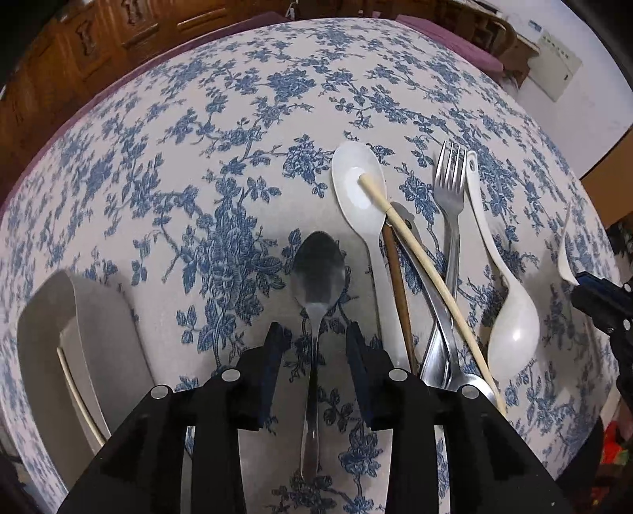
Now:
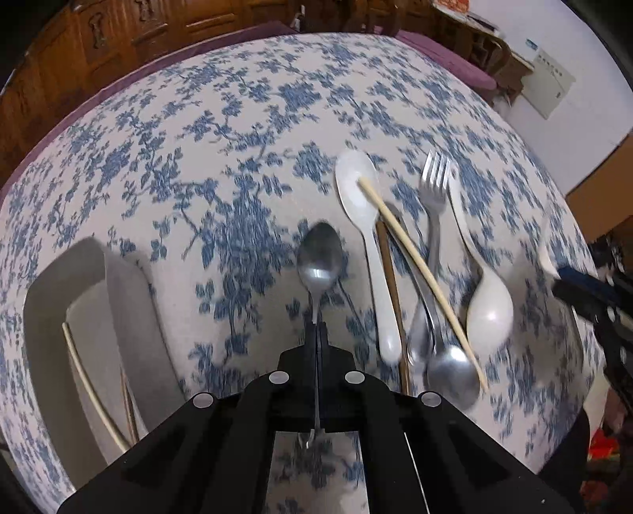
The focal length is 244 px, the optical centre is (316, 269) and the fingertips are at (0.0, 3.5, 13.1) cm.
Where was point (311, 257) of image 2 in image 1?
[305, 276]
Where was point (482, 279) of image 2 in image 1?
[507, 292]
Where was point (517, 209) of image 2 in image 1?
[540, 203]
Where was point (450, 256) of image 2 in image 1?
[470, 265]
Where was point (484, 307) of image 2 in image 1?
[508, 325]
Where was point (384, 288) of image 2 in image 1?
[392, 309]
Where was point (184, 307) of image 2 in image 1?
[166, 336]
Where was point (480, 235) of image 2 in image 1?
[503, 238]
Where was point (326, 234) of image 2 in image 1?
[323, 246]
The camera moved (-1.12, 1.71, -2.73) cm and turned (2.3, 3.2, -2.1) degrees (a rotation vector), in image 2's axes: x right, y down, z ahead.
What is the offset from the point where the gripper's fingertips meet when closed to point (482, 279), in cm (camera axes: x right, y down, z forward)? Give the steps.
In image 1: (507, 292)
Lens distortion: too large to triangulate
Depth ≈ 15.1 cm
Right of the camera ≈ 12.4 cm
Down from the camera ≈ 0.8 cm
Offset = (right, down, depth) - fingertips = (12.4, 0.8, 15.1) - (0.0, 3.5, 13.1) = (12.4, -2.7, 2.0) cm
Would the fingertips close on that exact spot? no
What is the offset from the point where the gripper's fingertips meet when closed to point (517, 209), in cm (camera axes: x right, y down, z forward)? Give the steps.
In image 1: (540, 203)
Lens distortion: large, but it has little effect on this depth
With the camera's turn undone = (540, 203) rotated by (-2.3, -3.2, 2.1) degrees = (516, 224)
Disparity in y = 224 - 209 = 15 px
Pixels from centre = 224 - 269 = -45 px
Depth = (focal length * move down - pixels from centre * move ahead) / disparity = (244 * 1.71 - (-45) * (-2.73)) / 15 = (417.24 - 122.85) / 15 = 294.39 / 15 = 19.6 cm
Right of the camera ≈ 22.4 cm
Down from the camera ≈ -6.7 cm
Offset = (right, down, depth) - fingertips = (22.4, -6.7, 19.6) - (0.0, 3.5, 13.1) = (22.4, -10.2, 6.5) cm
Would the fingertips close on that exact spot? no
